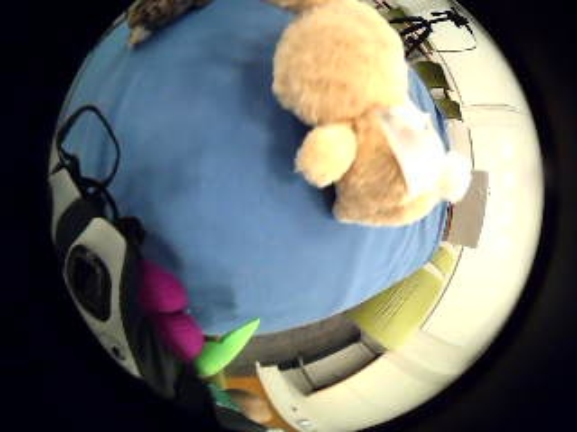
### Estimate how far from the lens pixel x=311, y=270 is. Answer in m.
Pixel x=311, y=270 sits about 0.102 meters away.

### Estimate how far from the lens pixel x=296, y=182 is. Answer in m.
Pixel x=296, y=182 sits about 0.085 meters away.

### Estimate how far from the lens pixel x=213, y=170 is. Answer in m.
Pixel x=213, y=170 sits about 0.067 meters away.

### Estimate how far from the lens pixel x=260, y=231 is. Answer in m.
Pixel x=260, y=231 sits about 0.082 meters away.

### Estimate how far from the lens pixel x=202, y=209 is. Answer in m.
Pixel x=202, y=209 sits about 0.068 meters away.

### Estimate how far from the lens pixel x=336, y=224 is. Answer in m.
Pixel x=336, y=224 sits about 0.103 meters away.

